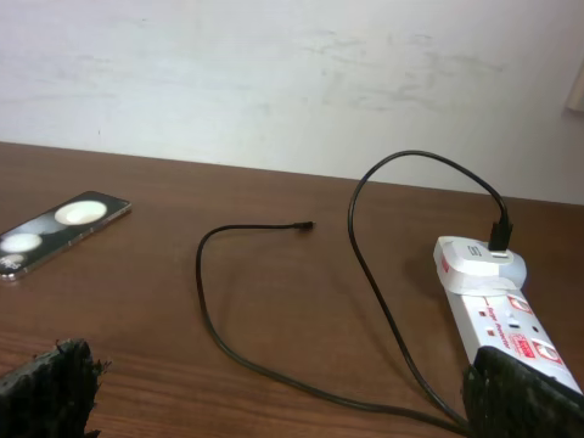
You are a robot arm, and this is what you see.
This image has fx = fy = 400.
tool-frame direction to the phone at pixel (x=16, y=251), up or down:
down
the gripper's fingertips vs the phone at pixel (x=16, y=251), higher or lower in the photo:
lower
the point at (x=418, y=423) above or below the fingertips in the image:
below
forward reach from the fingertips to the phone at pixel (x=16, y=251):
10.7 inches
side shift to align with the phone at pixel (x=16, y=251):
10.7 inches to the left
